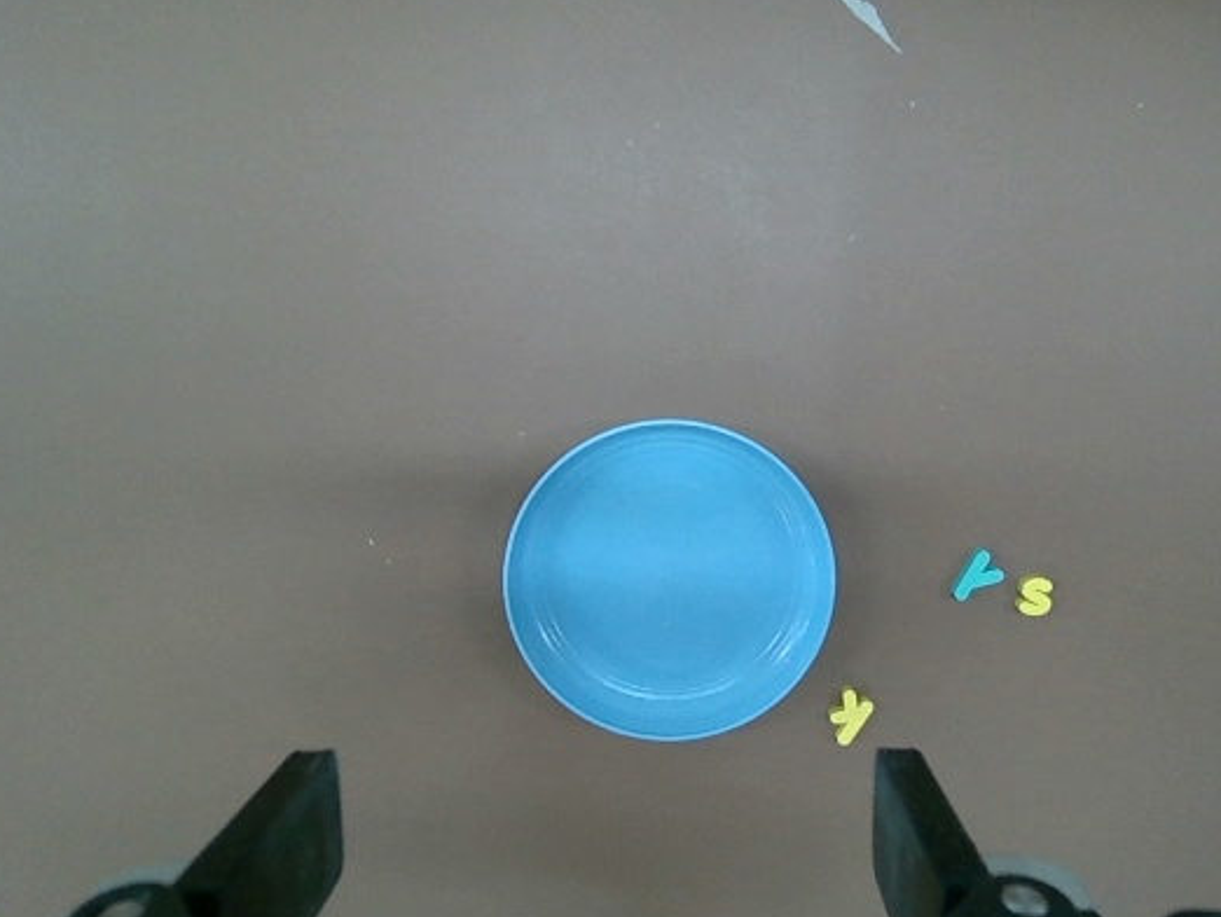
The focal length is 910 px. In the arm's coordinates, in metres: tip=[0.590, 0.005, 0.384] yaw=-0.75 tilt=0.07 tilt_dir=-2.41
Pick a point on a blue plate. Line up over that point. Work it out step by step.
Blue plate: at (667, 562)
Going straight down, the gripper lands at: (653, 433)
Gap right in the image ≈ 0.007 m
Gap up in the image ≈ -0.081 m
Image right, in the arm's axes = (cos(yaw), sin(yaw)) = (cos(-0.75), sin(-0.75)) = (0.732, -0.682)
Image up, in the arm's axes = (-sin(yaw), cos(yaw)) = (0.682, 0.732)
Move = gap right * image right + gap up * image up = 0.007 * (0.732, -0.682) + (-0.081) * (0.682, 0.732) = (-0.050, -0.064) m
Goal = tip + move = (0.590, 0.005) + (-0.050, -0.064) = (0.540, -0.059) m
Length of the move = sqrt((-0.050)^2 + (-0.064)^2) = 0.081 m
Lined up before moving (within 0.02 m)? 0.081 >= 0.02, so no
